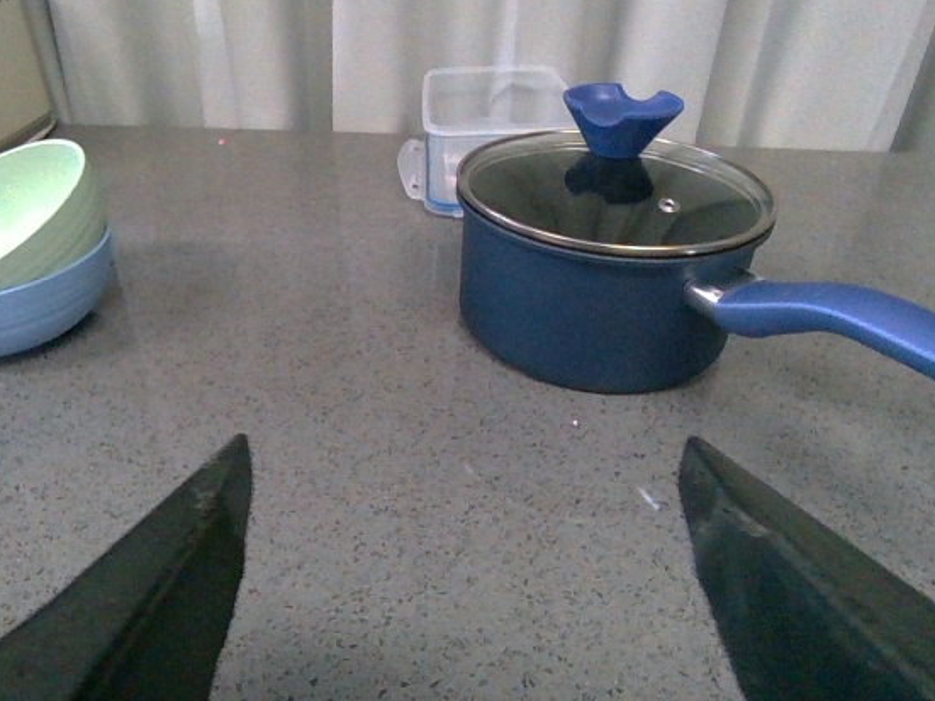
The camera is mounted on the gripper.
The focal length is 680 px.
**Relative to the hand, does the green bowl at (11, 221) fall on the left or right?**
left

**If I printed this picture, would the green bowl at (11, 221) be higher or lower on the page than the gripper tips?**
higher

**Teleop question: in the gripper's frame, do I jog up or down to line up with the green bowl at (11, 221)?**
down

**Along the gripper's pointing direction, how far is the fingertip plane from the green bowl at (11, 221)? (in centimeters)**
32.6 centimeters

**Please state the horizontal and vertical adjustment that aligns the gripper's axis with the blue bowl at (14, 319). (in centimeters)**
20.9 centimeters to the left, then 11.4 centimeters down

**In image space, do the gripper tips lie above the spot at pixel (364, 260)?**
no

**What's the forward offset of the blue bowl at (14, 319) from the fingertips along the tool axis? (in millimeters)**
222 millimeters

